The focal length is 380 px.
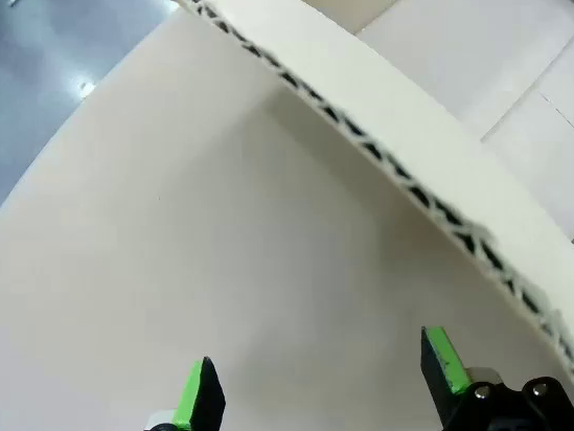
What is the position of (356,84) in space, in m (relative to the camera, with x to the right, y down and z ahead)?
(0.027, -0.050, 0.138)

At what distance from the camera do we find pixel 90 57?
4.899ft

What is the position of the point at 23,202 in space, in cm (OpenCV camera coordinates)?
(-26.7, -1.6, 31.9)

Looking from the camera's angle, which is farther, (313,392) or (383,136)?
(313,392)

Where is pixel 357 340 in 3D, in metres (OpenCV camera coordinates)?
(0.046, 0.081, 0.235)

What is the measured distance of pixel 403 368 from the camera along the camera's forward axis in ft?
0.739

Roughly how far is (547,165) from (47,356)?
0.445m

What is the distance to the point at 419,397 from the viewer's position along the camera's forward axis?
219 mm

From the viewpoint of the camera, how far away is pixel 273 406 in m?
0.238

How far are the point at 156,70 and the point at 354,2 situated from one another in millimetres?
177

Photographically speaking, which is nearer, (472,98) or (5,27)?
(472,98)

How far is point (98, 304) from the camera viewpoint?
280 mm

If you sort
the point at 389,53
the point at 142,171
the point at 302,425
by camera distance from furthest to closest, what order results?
the point at 142,171 → the point at 389,53 → the point at 302,425

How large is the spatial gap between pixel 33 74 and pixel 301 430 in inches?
83.24

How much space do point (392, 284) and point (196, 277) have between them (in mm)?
137

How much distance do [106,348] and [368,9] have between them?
34.7 centimetres

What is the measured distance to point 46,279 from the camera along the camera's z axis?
0.975ft

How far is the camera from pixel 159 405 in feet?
0.835

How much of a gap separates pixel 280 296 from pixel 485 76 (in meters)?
0.220

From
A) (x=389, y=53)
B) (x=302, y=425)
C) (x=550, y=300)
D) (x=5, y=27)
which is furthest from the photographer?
(x=5, y=27)

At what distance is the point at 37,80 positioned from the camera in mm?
1575

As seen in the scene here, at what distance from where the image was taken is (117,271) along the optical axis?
0.281 meters

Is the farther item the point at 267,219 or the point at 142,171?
the point at 142,171
